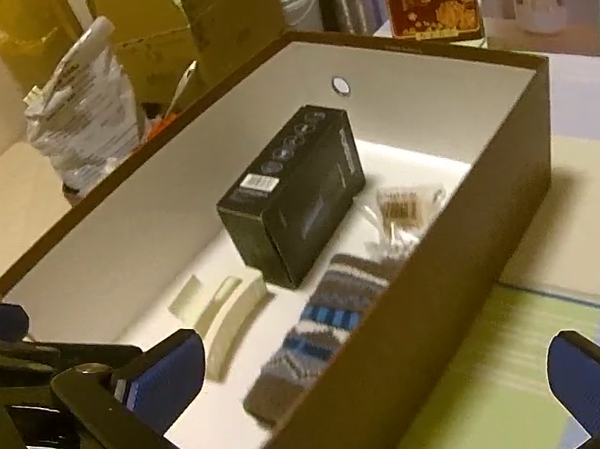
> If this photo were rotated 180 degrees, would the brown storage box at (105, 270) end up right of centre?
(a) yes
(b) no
a
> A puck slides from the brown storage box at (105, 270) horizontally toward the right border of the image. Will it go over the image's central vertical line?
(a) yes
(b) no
a
